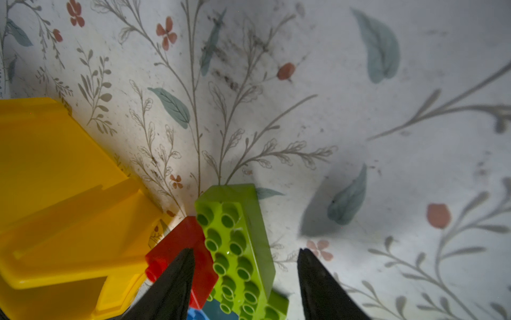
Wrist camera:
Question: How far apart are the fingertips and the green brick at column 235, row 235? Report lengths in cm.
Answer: 1.4

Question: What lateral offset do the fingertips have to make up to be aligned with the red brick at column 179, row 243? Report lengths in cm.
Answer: left by 4.4

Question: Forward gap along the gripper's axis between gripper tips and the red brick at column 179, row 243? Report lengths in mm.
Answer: 16

